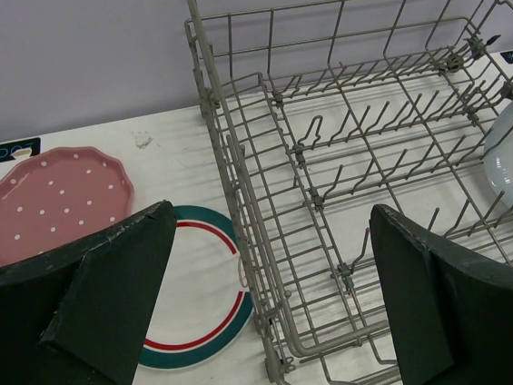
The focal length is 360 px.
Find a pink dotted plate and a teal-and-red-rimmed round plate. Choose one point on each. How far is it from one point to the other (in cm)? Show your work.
Pink dotted plate: at (64, 194), depth ≈ 49.6 cm
Teal-and-red-rimmed round plate: at (202, 310), depth ≈ 43.4 cm
Difference across the image ≈ 25.0 cm
Depth difference = 49.6 - 43.4 = 6.2 cm
Distance = sqrt(difference across the image^2 + depth difference^2) = sqrt(25.0^2 + 6.2^2) = 25.8 cm
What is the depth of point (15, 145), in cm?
53.8
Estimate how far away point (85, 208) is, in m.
0.49
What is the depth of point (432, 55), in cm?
65.5
